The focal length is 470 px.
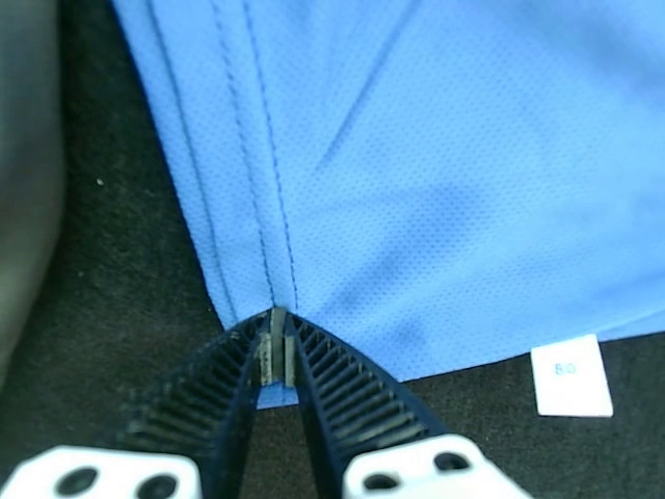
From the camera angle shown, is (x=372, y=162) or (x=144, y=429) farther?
(x=372, y=162)

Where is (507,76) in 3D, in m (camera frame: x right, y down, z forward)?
(0.047, -0.045, 0.127)

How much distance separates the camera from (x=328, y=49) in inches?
4.68

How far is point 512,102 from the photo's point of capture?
0.423 ft

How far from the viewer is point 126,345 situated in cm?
15.1

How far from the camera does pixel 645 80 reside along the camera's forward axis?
0.130 m

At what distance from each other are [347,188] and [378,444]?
0.069 m

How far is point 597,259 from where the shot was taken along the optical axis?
0.145 metres

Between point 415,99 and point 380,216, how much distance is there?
0.033 metres

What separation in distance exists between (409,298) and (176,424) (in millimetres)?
76

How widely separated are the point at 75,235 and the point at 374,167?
9.2cm

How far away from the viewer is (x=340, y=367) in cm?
10.4

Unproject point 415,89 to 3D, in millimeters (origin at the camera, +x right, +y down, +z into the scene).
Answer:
(22, -42, 126)

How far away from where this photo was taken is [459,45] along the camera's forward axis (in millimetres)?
124

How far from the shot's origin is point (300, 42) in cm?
11.7

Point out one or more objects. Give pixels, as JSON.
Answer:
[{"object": "small white tag", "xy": [568, 375]}]

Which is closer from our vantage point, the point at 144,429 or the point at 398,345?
the point at 144,429
